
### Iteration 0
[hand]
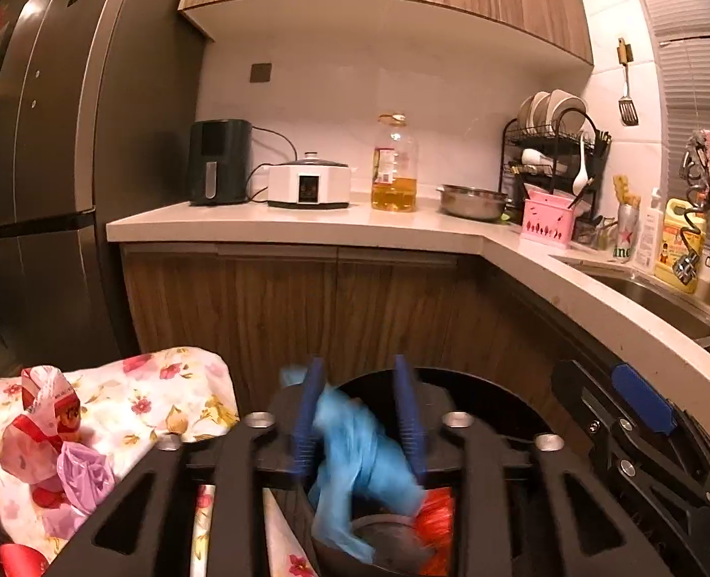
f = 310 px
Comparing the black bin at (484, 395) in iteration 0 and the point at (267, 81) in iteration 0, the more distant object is the point at (267, 81) in iteration 0.

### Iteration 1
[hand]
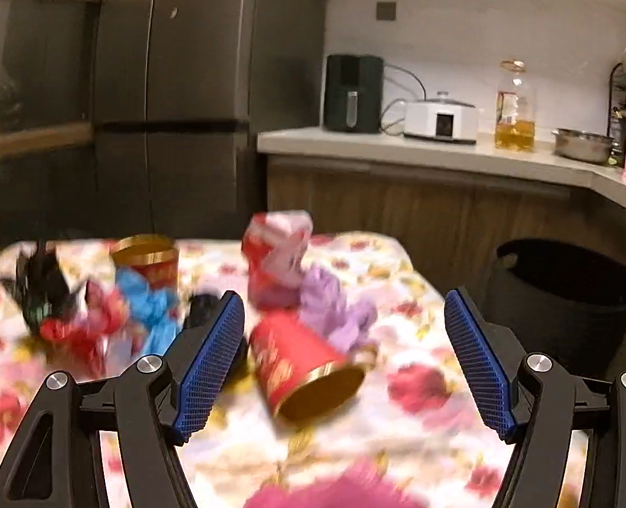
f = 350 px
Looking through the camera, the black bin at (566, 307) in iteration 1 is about 280 mm away.
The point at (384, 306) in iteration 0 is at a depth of 747 mm.
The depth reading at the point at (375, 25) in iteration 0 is 833 mm.
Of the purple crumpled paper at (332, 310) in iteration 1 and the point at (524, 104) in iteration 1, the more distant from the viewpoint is the point at (524, 104) in iteration 1.
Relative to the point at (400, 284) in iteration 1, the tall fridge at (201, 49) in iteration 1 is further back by 323 mm.
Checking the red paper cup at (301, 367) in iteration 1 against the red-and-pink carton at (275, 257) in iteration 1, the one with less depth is the red paper cup.
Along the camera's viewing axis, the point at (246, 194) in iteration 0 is 1012 mm out.
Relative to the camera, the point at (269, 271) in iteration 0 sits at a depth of 702 mm.
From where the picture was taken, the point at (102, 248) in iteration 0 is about 605 mm away.
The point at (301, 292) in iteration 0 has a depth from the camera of 723 mm.
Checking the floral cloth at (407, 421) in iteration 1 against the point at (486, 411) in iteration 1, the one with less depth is the point at (486, 411) in iteration 1.
